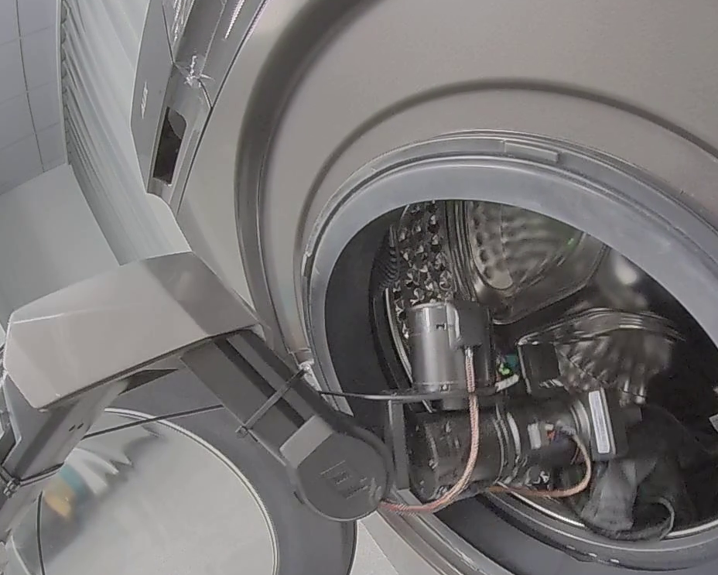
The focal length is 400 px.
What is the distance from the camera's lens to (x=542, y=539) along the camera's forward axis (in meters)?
0.277

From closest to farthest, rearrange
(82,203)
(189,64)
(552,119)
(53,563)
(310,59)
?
(552,119) → (310,59) → (189,64) → (53,563) → (82,203)

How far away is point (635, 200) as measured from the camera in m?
0.102

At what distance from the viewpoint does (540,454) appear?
8.91 inches

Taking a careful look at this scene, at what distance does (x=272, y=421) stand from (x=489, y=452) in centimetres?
12.9

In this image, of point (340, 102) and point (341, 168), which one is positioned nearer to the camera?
point (340, 102)

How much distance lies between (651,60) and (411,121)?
0.293 feet

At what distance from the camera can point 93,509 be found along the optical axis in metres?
0.316

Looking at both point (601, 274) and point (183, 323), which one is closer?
point (183, 323)

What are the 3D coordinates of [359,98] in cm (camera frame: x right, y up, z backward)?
(-0.1, 8.1, -17.2)

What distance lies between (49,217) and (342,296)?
4.450 m

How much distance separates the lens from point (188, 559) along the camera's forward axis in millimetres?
325

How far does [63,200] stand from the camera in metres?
3.565

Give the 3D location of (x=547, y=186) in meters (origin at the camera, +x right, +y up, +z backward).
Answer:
(0.058, 0.034, -0.120)

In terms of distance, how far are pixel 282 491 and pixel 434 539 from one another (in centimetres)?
15.6

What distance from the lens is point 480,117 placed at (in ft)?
0.441

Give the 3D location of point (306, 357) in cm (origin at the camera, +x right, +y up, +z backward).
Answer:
(-4.8, -6.1, -35.5)

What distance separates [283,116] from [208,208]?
0.144m

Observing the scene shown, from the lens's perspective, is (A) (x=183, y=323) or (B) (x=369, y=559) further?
(B) (x=369, y=559)

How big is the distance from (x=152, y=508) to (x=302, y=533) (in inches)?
5.77

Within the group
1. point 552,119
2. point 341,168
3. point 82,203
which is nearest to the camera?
point 552,119

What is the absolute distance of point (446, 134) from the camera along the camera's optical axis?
0.484ft

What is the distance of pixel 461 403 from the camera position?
0.229 meters
